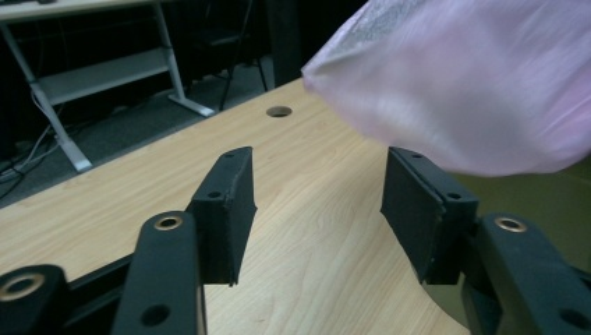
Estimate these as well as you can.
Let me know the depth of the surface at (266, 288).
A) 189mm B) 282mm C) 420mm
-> B
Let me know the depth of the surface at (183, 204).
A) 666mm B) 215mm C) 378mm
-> C
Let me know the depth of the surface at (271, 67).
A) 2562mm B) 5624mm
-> A
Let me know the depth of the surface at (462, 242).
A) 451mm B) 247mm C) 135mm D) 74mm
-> D
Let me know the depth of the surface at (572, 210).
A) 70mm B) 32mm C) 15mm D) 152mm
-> D
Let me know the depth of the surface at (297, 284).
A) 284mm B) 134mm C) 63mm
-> A
